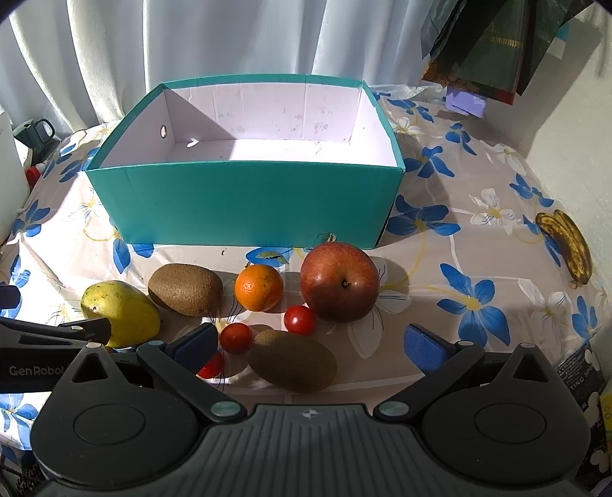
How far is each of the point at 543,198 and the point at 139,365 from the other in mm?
616

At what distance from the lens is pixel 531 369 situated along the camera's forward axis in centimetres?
6.5

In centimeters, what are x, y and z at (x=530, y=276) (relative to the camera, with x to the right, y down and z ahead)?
(29.4, 2.6, 29.7)

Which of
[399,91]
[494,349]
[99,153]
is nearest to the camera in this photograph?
[99,153]

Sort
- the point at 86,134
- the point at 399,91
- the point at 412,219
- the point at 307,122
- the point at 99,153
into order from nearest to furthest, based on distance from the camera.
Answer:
the point at 99,153 → the point at 412,219 → the point at 307,122 → the point at 86,134 → the point at 399,91

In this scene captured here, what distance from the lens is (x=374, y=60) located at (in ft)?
1.64

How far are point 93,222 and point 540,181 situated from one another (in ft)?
2.60

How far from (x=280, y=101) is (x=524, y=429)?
41.4 cm

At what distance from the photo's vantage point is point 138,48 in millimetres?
343

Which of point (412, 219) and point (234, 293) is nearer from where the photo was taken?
point (234, 293)

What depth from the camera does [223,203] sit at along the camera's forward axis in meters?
0.24

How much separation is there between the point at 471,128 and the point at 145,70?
2.233 feet

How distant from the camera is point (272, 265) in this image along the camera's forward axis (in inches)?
11.06

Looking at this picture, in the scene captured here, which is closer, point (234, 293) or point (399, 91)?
point (234, 293)

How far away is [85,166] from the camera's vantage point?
363 millimetres

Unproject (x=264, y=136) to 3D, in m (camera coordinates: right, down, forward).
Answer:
(-0.068, -0.182, 0.400)

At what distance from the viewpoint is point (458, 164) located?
417mm

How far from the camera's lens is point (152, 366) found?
0.225ft

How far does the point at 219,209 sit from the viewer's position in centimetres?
24.2

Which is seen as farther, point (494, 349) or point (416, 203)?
point (416, 203)

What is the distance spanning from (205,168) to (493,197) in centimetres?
41.5

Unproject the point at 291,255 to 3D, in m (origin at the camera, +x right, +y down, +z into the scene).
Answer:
(-0.019, -0.002, 0.290)

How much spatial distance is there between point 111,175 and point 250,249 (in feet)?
0.52
